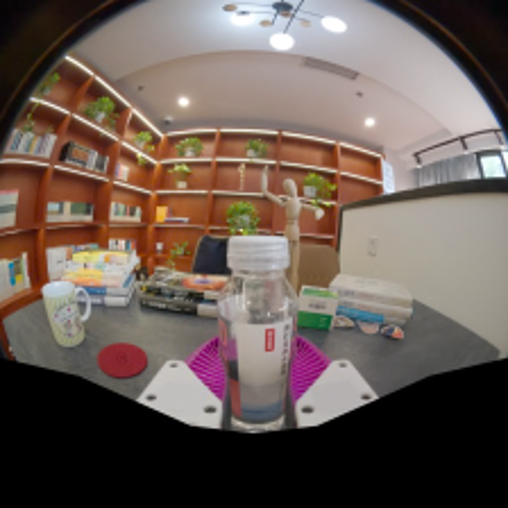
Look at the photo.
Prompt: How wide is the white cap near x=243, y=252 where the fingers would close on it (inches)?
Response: 0.6in

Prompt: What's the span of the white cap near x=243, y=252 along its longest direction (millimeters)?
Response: 32mm

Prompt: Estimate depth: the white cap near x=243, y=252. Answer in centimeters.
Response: 10.3cm

